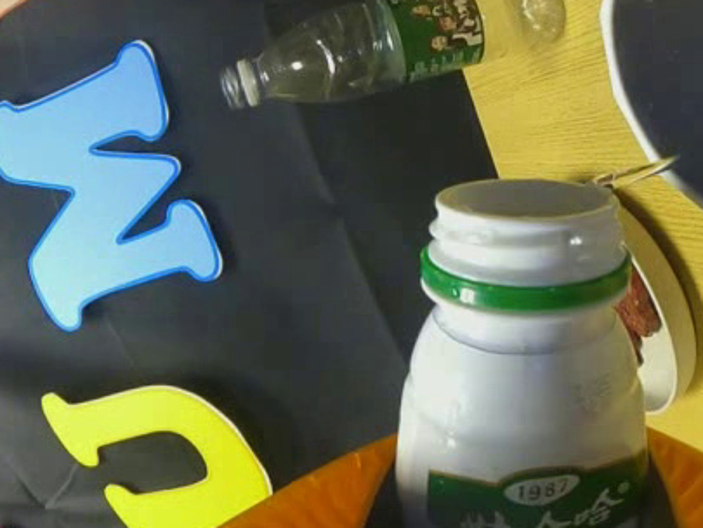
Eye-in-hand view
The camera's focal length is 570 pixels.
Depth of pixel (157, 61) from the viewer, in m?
about 0.684 m

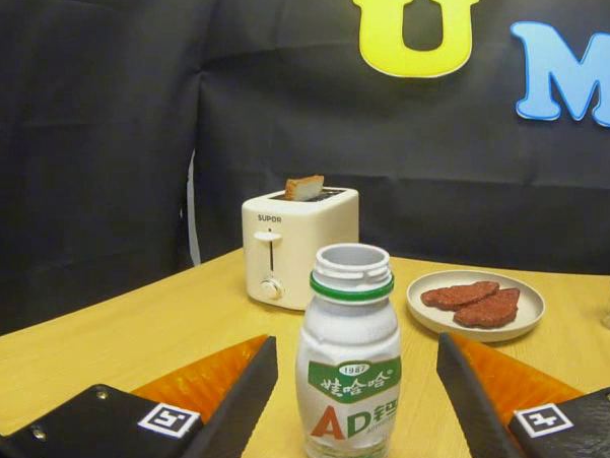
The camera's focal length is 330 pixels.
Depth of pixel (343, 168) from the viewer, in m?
about 0.763 m

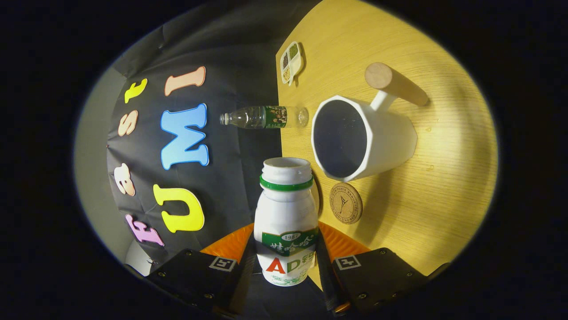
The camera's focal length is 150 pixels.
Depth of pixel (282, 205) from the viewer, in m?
about 0.098 m

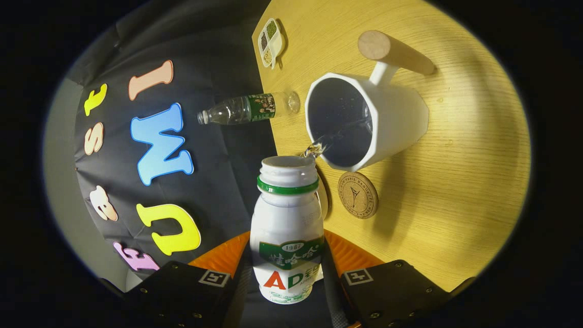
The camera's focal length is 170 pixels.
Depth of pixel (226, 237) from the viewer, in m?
about 0.665 m

